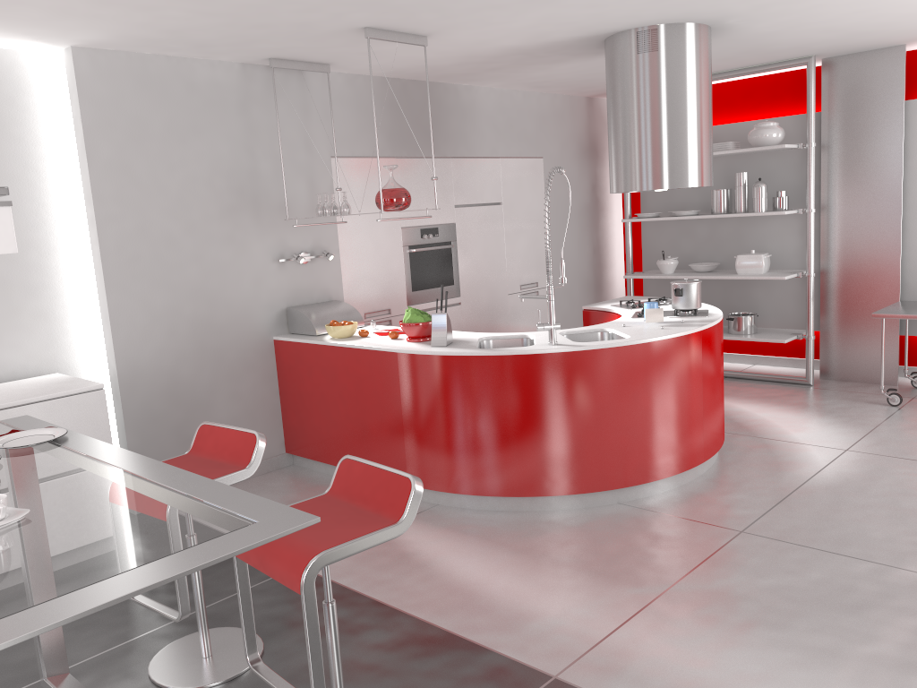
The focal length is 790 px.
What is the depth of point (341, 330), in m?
4.915
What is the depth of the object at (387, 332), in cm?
501.0
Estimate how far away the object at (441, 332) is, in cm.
440.7
